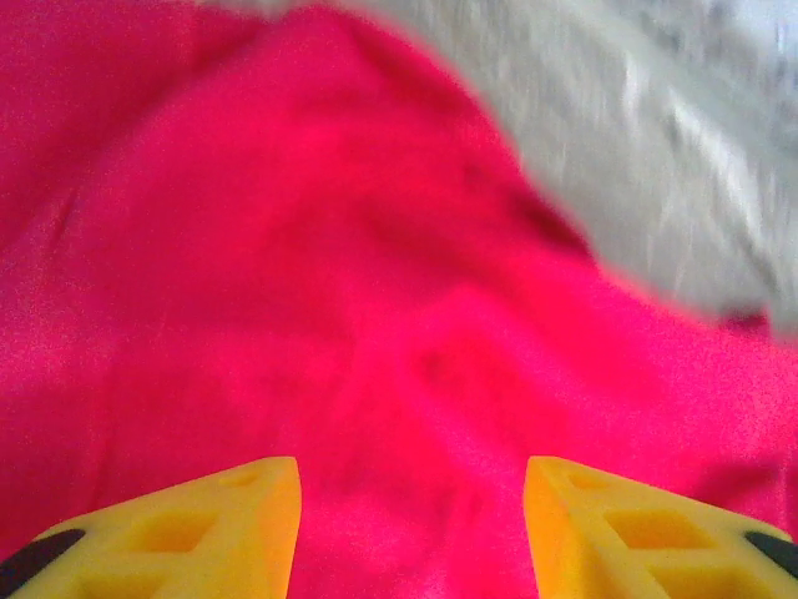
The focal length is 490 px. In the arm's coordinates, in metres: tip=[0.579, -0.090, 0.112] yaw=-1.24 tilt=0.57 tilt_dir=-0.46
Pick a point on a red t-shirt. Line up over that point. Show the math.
Red t-shirt: pixel (374, 311)
Going straight down, the gripper lands at: (309, 388)
Error right in the image: about 0.025 m
Error up in the image: about 0.026 m
Image right, in the arm's axes = (cos(yaw), sin(yaw)) = (cos(-1.24), sin(-1.24)) = (0.325, -0.946)
Image up, in the arm's axes = (-sin(yaw), cos(yaw)) = (0.946, 0.325)
Move = error right * image right + error up * image up = 0.025 * (0.325, -0.946) + 0.026 * (0.946, 0.325) = (0.033, -0.015) m
Target = tip + move = (0.579, -0.090) + (0.033, -0.015) = (0.612, -0.105) m
Distance to move = sqrt(0.033^2 + (-0.015)^2) = 0.036 m
Lined up before the move (within 0.02 m)? 0.036 >= 0.02, so no
